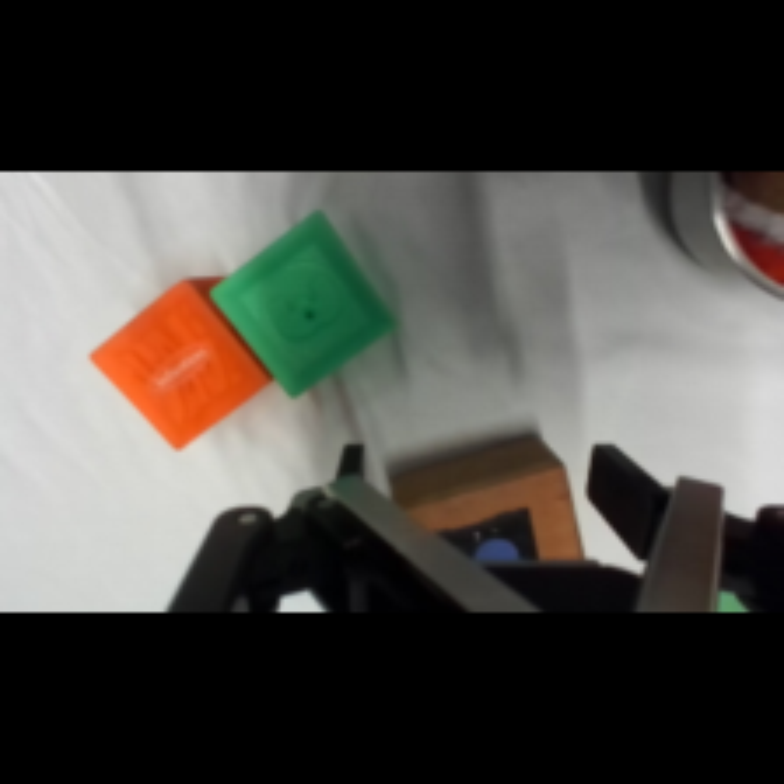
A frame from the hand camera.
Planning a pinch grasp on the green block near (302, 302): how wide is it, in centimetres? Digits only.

5.1

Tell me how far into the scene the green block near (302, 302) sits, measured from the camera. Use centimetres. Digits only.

16.3

